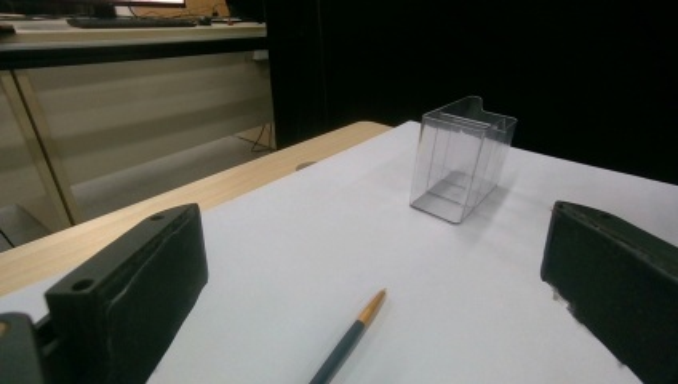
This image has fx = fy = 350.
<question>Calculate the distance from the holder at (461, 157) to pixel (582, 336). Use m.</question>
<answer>around 0.166 m</answer>
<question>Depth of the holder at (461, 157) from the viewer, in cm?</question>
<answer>around 32.2 cm</answer>
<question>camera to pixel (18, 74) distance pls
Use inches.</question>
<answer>around 40.6 in</answer>
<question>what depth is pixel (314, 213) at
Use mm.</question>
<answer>around 356 mm</answer>
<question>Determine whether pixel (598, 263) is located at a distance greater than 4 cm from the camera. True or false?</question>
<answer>true</answer>
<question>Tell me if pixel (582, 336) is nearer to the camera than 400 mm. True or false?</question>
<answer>true</answer>
